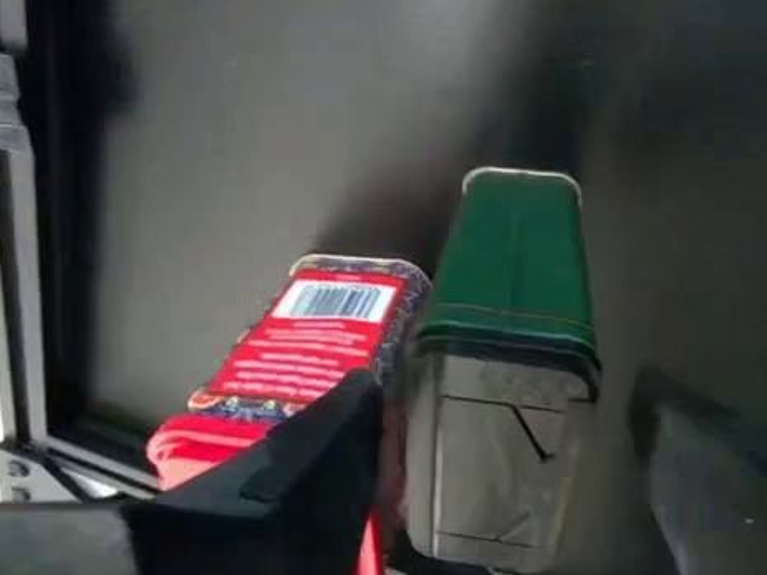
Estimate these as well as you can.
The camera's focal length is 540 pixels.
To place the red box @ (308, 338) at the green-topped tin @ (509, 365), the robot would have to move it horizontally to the right in the image.
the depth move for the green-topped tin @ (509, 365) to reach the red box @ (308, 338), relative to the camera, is farther
